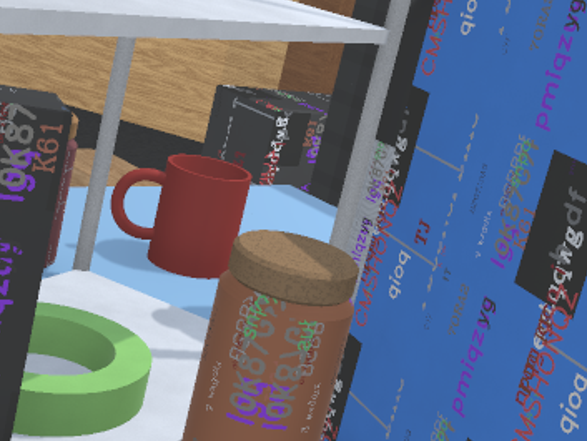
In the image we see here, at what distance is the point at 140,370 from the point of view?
585 millimetres

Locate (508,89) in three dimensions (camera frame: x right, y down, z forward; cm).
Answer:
(9.7, -6.0, 47.8)

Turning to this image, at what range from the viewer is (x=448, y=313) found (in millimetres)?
504

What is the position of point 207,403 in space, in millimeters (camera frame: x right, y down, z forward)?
(-37, 80, 473)

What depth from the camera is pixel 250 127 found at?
6.558 feet

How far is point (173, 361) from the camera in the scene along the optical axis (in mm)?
663

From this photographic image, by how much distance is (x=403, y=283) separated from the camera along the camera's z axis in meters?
0.538

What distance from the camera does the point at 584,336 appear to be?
42.5cm

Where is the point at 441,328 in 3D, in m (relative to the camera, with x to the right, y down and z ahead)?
(0.071, 0.052, 0.508)

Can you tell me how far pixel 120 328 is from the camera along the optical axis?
24.90 inches

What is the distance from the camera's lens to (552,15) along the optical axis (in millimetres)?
456

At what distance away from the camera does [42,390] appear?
539mm
